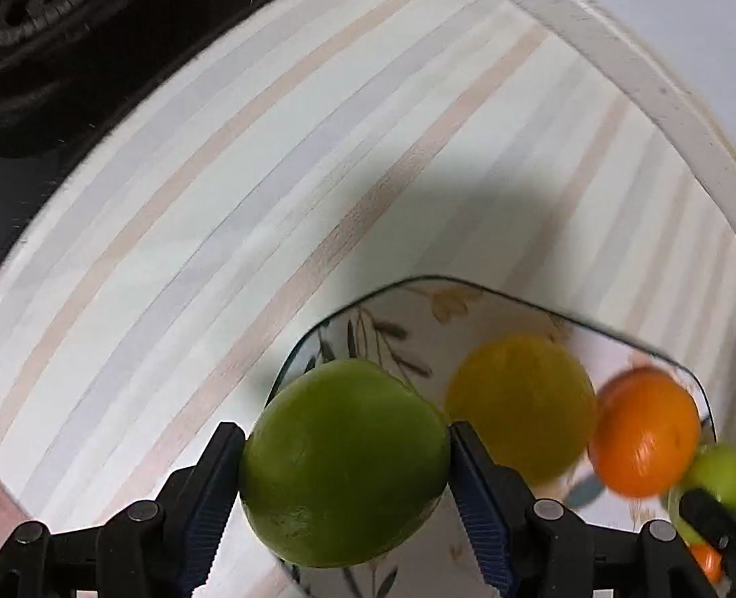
Q1. The lime-green fruit seen at x=343, y=461 vs point x=274, y=83: is the first one nearer the camera? (Y/N)
A1. Y.

Q2. How far back from the lens is point x=695, y=364 in meters?
A2. 0.221 m.

Q3. Which object, point x=172, y=461 or point x=576, y=117, has more distance to the camera?
A3. Point x=576, y=117.

Q4. Could you work out the distance between the lime-green fruit seen at x=343, y=461 and point x=274, y=83 in meters?
A4. 0.203 m.

Q5. camera-to-point x=576, y=259 minus camera-to-point x=622, y=371 in meters?
A5. 0.031 m.

